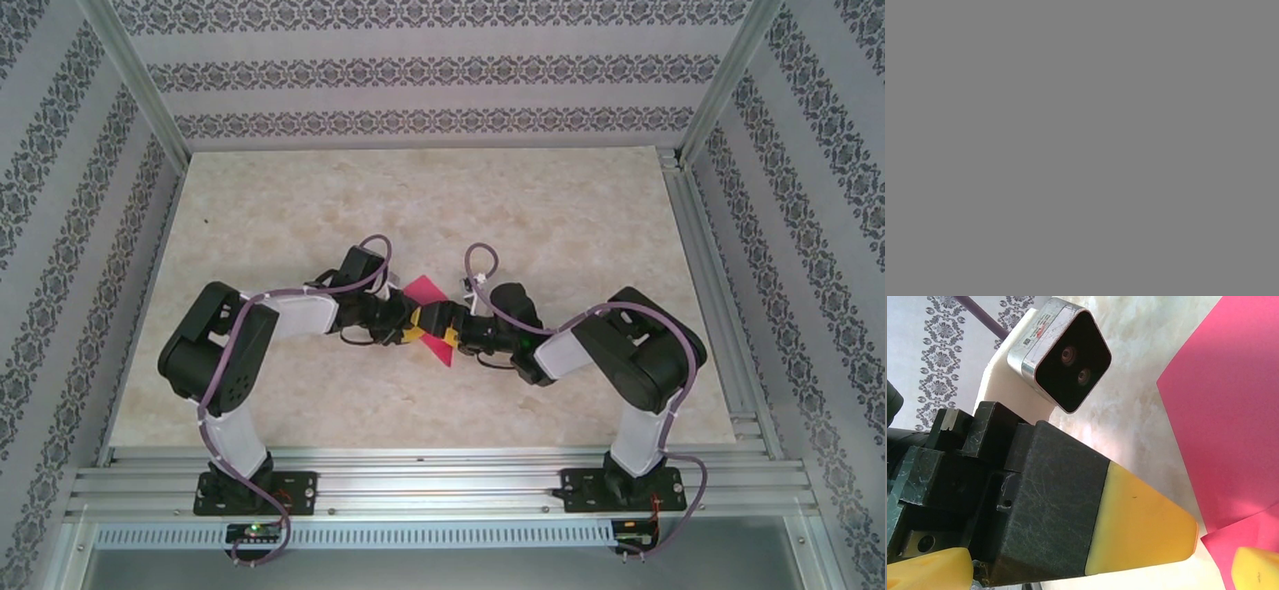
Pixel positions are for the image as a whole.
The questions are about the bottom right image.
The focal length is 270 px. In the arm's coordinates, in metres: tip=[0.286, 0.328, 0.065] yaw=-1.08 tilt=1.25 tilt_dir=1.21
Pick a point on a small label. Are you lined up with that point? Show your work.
Small label: pixel (1036, 326)
Where the gripper would land if lowered vertically: (1104, 560)
Error right in the picture ≈ -0.002 m
Error up in the picture ≈ 0.094 m
Picture right, in the arm's axes = (cos(yaw), sin(yaw)) = (cos(-1.08), sin(-1.08)) = (0.471, -0.882)
Picture up, in the arm's axes = (-sin(yaw), cos(yaw)) = (0.882, 0.471)
Move = error right × picture right + error up × picture up = -0.002 × (0.471, -0.882) + 0.094 × (0.882, 0.471) = (0.082, 0.046) m
Target = tip + move = (0.286, 0.328) + (0.082, 0.046) = (0.368, 0.374) m
Length of the move = √(0.082² + 0.046²) = 0.094 m
Lined up (within 0.02 m)? 0.094 ≥ 0.02, so no
